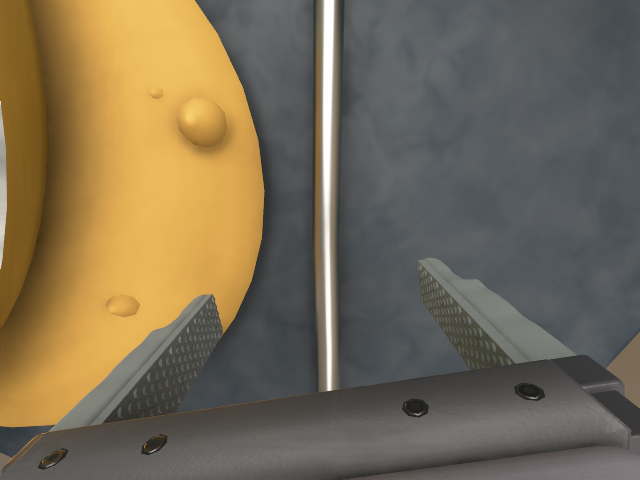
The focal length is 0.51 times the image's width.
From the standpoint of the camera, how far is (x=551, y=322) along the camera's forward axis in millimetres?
277

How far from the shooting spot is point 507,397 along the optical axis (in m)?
0.061

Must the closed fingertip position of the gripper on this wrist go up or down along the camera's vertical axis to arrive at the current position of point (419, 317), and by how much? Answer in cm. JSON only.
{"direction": "down", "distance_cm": 3.3}

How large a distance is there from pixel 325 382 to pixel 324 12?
260mm

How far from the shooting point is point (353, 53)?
230 mm

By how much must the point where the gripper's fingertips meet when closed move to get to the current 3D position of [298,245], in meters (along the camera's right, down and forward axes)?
(-0.016, -0.027, 0.081)

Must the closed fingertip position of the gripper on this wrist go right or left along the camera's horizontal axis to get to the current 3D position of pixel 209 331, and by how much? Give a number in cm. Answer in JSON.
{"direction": "left", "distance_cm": 5.5}

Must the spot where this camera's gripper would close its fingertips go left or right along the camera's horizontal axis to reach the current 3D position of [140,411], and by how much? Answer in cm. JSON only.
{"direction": "left", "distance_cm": 5.6}

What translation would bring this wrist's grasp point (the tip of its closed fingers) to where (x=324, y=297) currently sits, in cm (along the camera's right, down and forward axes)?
(0.5, 1.1, 6.3)

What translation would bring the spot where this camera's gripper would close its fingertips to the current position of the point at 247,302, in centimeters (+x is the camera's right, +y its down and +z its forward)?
(-5.8, 2.0, 9.4)

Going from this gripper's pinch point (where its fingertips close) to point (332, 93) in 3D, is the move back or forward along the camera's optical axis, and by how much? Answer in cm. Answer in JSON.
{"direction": "forward", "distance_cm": 3.3}

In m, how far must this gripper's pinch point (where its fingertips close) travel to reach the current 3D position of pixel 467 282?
0.078

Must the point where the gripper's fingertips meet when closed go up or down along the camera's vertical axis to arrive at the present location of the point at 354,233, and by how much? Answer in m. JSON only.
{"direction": "up", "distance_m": 0.036}

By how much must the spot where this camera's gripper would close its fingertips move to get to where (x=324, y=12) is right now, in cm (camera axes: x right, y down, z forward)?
(0.4, -17.1, 2.3)

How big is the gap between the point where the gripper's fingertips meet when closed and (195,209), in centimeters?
9.3

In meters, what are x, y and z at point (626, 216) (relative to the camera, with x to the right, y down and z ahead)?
(0.233, -0.018, 0.255)

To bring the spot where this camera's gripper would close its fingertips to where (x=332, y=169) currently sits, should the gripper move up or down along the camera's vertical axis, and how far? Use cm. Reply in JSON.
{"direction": "up", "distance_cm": 7.9}

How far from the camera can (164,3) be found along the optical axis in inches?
7.45

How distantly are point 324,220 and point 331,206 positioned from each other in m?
0.011
